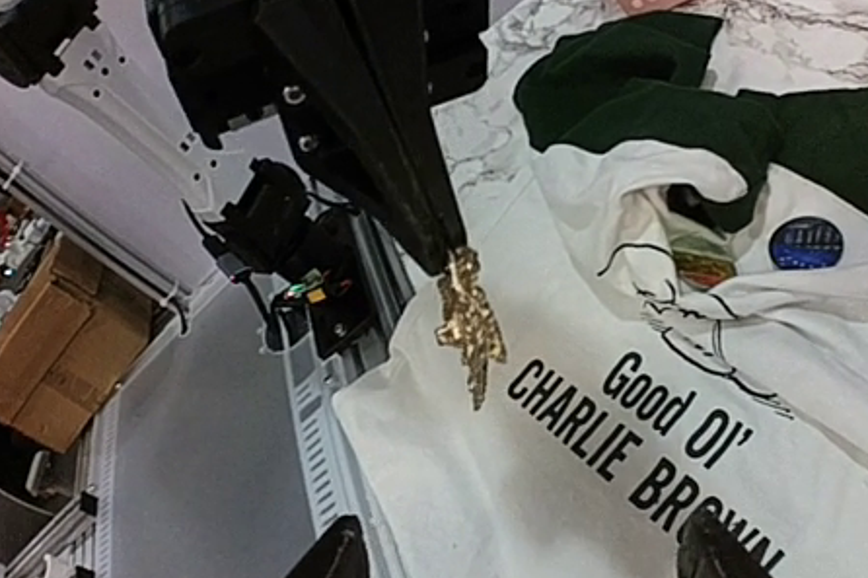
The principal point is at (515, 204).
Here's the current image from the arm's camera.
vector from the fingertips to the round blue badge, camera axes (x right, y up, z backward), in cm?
[16.3, 3.0, -25.8]
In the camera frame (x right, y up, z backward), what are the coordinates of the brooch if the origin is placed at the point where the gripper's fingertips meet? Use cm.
[-1.1, 2.7, -5.4]
